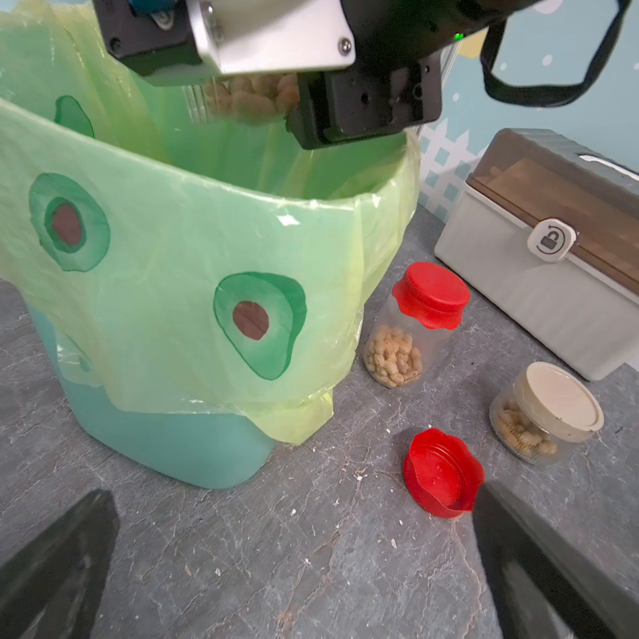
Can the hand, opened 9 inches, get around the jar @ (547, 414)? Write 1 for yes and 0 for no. 1
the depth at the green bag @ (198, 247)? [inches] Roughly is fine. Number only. 5
